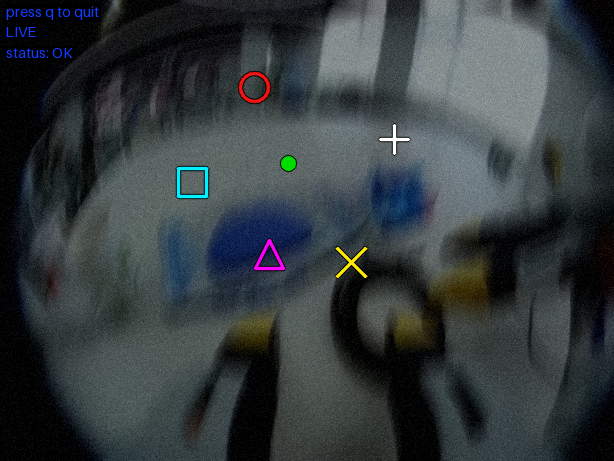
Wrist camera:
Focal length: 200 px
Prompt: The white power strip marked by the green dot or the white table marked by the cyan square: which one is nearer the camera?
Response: The white table.

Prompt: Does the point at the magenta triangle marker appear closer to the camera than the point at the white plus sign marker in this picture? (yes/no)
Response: Yes.

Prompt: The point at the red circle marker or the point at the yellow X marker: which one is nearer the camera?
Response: The point at the yellow X marker.

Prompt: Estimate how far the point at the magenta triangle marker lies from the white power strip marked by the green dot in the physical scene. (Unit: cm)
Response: 23.0 centimetres.

